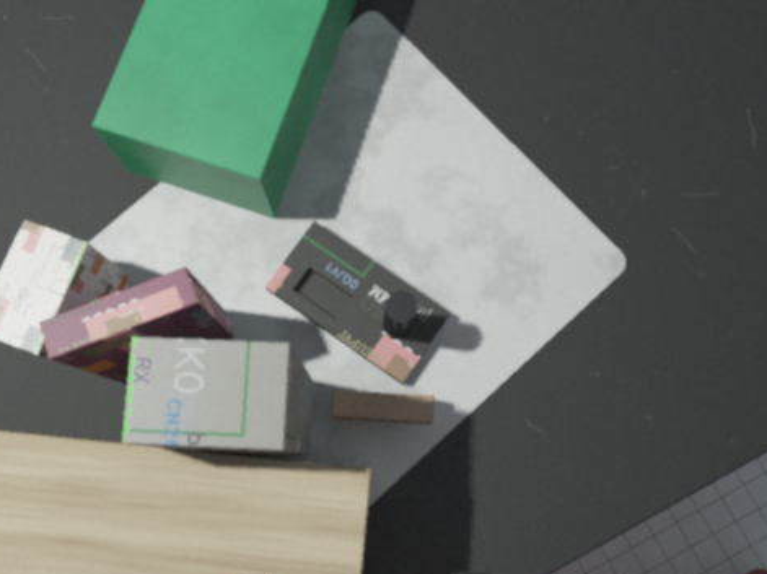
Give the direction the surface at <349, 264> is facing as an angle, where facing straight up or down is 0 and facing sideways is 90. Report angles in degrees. 0 degrees
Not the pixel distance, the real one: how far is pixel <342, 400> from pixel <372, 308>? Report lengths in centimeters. 6.5 cm
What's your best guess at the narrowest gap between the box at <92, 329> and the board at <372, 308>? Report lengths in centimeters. 3.1 cm
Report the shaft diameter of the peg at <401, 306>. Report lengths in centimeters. 1.9 cm
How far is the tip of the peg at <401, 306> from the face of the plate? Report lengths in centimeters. 6.4 cm
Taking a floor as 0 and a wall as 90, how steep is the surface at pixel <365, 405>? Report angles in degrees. 0 degrees
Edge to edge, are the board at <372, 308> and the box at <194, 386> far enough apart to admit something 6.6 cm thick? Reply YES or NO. NO
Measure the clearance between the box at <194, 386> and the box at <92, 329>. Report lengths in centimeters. 1.6 cm
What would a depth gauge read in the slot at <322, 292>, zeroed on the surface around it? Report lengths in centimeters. 0.8 cm
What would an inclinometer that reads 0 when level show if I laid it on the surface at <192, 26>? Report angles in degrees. 0 degrees
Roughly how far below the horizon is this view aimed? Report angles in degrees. 78 degrees
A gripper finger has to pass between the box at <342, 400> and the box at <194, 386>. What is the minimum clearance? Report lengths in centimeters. 1.4 cm
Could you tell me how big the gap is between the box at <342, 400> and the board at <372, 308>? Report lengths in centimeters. 0.8 cm
